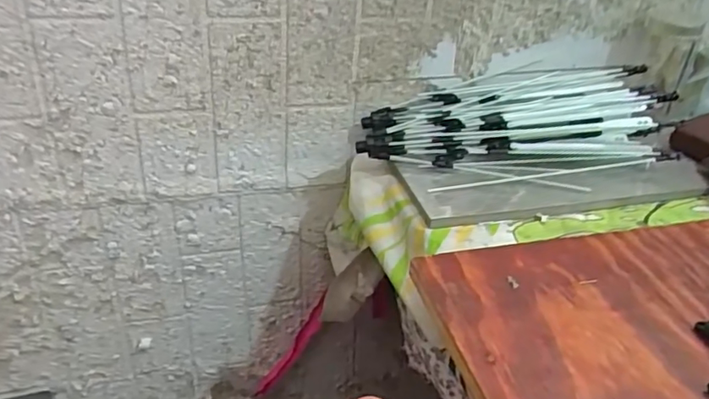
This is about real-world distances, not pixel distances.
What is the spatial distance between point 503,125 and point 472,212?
109 millimetres

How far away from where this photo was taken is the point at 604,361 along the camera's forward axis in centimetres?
36.6

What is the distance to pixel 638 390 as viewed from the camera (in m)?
0.349

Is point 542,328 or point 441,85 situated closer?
point 542,328

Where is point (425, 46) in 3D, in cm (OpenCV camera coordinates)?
(7.7, -16.7, 62.3)

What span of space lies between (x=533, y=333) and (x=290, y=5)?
0.381 meters

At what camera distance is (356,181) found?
608mm

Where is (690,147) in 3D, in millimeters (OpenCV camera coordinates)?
(362, -56, 618)

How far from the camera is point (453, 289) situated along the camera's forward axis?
1.394 feet

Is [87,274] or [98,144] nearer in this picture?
[98,144]

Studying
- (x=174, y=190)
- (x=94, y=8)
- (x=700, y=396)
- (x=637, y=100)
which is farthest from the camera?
(x=174, y=190)

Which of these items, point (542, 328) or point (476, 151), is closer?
point (542, 328)

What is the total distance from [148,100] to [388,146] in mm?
248

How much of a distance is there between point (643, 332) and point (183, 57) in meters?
0.467

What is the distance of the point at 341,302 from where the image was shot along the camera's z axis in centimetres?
64.9

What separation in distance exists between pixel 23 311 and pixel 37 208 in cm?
14.6

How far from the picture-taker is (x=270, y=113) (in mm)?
625

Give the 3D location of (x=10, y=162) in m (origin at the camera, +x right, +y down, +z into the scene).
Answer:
(-0.345, -0.037, 0.576)

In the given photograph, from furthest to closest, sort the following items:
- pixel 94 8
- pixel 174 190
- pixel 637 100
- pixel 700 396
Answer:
pixel 174 190 > pixel 637 100 > pixel 94 8 > pixel 700 396

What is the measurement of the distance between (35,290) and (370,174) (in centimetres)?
40.9

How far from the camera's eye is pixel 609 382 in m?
0.353

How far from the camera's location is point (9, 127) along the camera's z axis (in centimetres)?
55.8

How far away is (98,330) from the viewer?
0.715m
